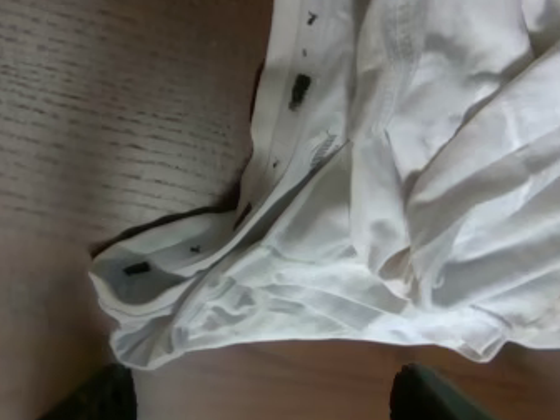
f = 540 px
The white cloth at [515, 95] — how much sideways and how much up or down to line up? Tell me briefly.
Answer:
Move 9.4 centimetres to the right and 1.8 centimetres up.
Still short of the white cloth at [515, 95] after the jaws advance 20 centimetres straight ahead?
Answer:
no
